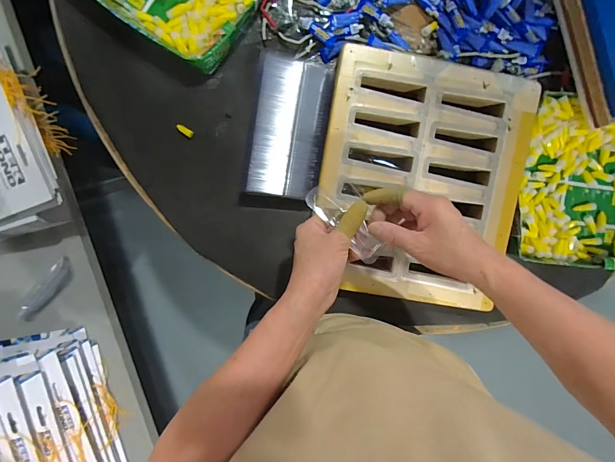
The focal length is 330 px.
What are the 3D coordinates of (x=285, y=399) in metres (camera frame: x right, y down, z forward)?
(-0.022, 0.168, 0.328)

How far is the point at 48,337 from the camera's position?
0.506 metres

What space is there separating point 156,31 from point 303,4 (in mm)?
204

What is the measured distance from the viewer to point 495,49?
481mm

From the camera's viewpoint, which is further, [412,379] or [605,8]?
[605,8]

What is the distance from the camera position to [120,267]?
3.904ft

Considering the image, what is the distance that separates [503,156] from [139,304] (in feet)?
4.165

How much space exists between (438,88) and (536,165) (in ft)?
0.673

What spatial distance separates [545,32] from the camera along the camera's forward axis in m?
0.481

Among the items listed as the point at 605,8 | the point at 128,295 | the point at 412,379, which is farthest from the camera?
the point at 128,295

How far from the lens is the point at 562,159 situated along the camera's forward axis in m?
0.512

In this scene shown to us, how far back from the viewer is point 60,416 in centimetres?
42.8

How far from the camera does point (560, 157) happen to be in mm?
511

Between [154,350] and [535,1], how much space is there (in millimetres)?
1484

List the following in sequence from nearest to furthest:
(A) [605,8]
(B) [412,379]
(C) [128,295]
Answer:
1. (B) [412,379]
2. (A) [605,8]
3. (C) [128,295]

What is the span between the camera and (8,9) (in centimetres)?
45.1

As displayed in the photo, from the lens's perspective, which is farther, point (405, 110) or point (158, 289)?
point (158, 289)

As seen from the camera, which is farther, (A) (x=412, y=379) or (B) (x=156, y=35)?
(B) (x=156, y=35)

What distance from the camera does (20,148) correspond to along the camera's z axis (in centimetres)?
38.3

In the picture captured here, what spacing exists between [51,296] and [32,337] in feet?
0.242

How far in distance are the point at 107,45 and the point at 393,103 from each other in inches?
15.89

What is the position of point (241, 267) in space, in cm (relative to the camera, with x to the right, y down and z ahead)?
(-10.1, 5.6, 50.4)

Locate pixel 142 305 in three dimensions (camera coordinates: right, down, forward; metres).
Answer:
(-0.633, 0.286, 1.260)
